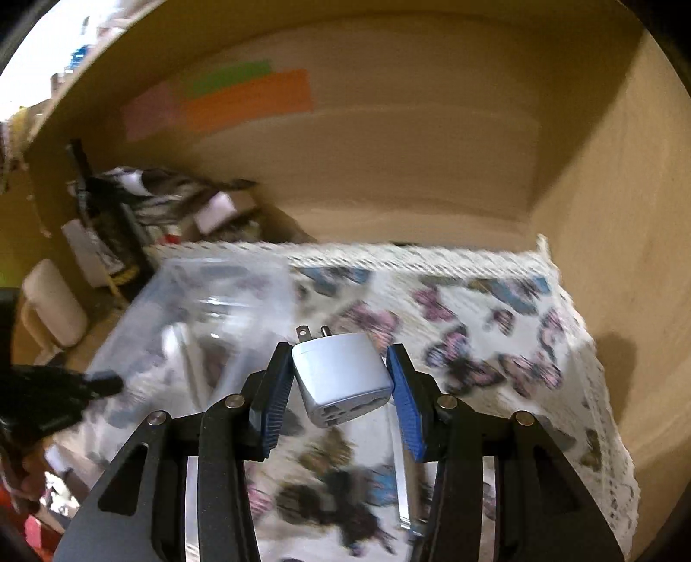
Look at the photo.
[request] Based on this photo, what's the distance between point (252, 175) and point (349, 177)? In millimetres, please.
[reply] Approx. 152 mm
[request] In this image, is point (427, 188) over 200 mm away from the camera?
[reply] Yes
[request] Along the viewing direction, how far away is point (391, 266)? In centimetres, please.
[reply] Approx. 33.5 cm
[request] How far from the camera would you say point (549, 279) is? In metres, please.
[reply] Approx. 0.253 m
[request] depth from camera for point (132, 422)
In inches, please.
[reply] Approx. 7.5 in
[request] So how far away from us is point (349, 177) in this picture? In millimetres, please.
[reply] Approx. 359 mm
